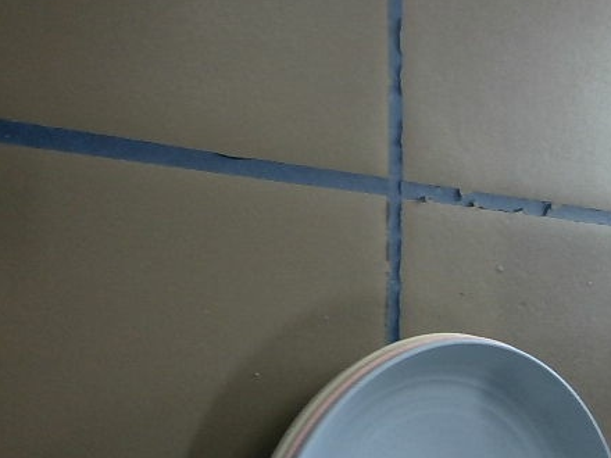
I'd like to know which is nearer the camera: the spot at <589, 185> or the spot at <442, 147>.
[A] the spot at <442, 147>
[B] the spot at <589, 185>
A
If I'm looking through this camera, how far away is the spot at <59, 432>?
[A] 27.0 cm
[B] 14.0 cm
A
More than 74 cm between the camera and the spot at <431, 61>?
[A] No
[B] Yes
A
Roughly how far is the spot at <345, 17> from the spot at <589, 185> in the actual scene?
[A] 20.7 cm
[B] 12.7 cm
A
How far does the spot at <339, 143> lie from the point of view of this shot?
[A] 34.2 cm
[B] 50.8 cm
A
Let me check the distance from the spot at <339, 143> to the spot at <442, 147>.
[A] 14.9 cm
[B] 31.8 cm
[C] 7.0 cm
C
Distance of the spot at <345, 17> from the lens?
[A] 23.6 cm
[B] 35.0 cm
B
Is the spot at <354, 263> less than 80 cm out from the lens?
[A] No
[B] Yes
B
